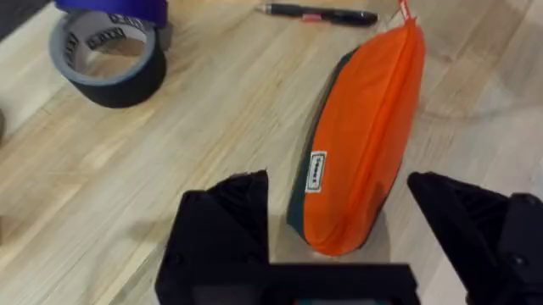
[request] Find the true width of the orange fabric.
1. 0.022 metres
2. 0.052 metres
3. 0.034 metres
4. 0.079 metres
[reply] 4. 0.079 metres
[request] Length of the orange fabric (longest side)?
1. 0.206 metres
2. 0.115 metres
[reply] 1. 0.206 metres
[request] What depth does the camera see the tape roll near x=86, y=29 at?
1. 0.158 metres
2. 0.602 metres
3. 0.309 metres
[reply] 3. 0.309 metres
